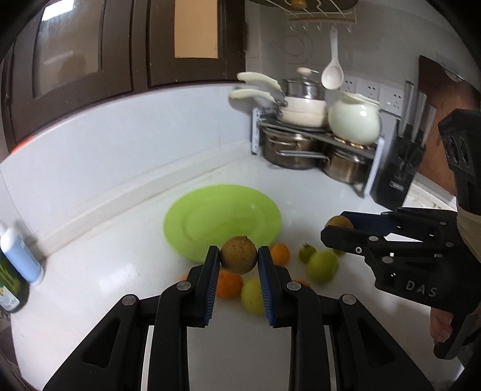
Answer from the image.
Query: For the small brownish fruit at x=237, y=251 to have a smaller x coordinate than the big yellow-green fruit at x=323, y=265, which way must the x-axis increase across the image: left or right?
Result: right
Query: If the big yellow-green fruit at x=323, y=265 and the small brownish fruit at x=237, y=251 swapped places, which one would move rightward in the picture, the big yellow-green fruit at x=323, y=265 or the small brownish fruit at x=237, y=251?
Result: the small brownish fruit
